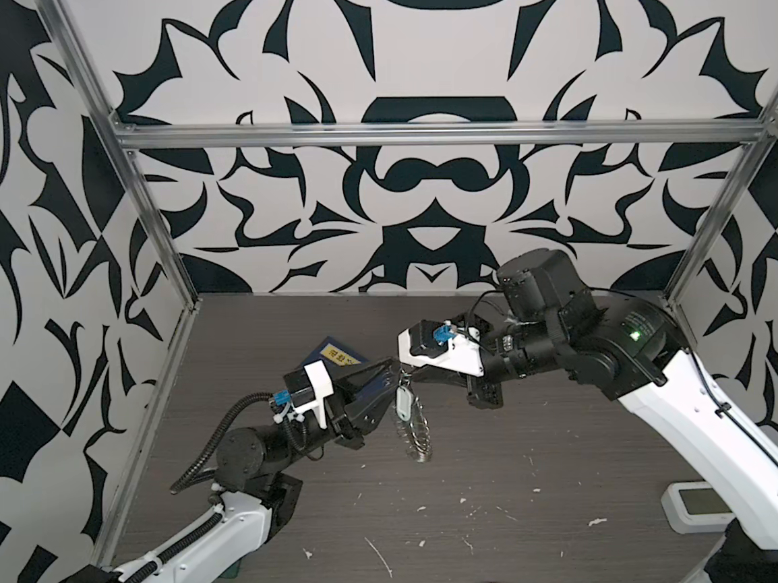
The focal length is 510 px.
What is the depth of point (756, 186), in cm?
100.7
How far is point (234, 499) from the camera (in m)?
0.596
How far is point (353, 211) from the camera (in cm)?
110.1
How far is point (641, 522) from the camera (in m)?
0.885
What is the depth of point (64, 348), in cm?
83.9
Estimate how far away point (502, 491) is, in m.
0.925
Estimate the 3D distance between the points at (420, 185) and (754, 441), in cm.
79.9
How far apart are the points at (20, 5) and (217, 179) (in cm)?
37.6
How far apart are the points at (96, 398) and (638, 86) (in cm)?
112.2
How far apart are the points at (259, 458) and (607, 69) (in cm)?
84.2
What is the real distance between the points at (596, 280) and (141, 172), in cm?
103.4
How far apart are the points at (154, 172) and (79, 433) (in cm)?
51.8
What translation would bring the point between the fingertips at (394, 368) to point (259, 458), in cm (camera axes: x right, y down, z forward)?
-14.4, 9.4, -8.0
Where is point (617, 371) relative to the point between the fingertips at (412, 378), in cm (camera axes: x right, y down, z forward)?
17.5, -1.7, -18.2
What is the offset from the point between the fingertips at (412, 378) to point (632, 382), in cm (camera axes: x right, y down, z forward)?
18.8, -0.8, -18.0
